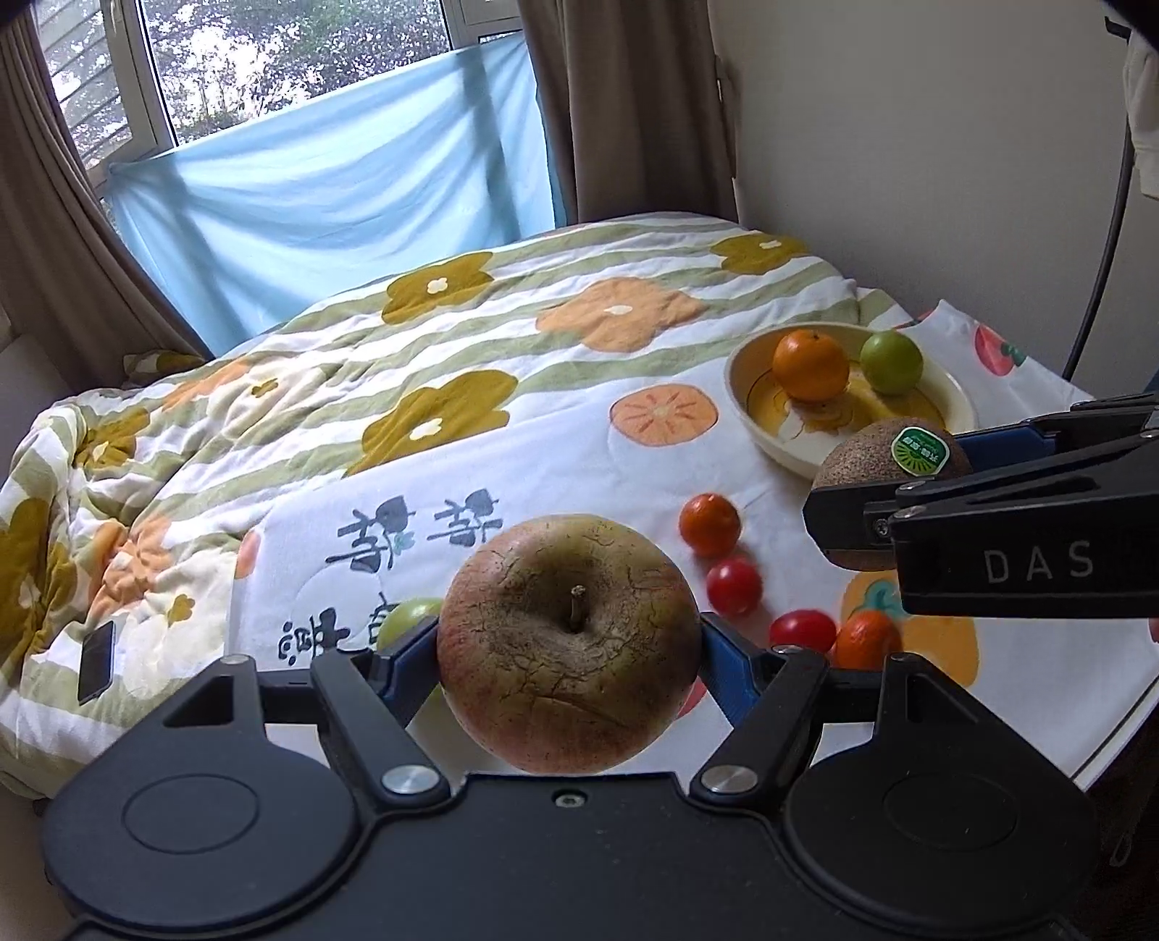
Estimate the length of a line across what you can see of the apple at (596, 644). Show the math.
Physical size ~ 6.3 cm
Endpoints: (437, 644), (700, 644)
Size in pixels = 700 - 437 = 263 px
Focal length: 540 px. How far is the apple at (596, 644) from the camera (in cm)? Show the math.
Depth = focal length * physical size / size in pixels = 540 * 6.3 / 263 = 12.9 cm
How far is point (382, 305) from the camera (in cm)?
112.8
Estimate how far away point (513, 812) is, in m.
0.057
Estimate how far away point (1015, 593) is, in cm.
7.3
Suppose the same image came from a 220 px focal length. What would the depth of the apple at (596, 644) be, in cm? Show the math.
Depth = focal length * physical size / size in pixels = 220 * 6.3 / 263 = 5.3 cm
